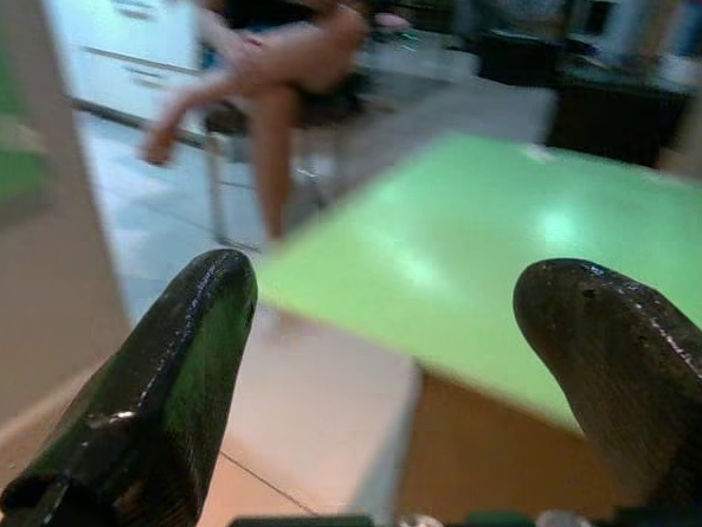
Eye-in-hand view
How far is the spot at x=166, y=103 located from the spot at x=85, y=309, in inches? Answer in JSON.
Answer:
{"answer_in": 17.3}
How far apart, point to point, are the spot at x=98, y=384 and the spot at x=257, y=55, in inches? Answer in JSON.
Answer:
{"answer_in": 41.2}
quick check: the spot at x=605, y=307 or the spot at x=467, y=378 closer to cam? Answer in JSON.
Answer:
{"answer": "spot at x=605, y=307"}
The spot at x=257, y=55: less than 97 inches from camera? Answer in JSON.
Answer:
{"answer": true}
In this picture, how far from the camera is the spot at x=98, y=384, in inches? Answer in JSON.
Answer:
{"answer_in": 2.5}
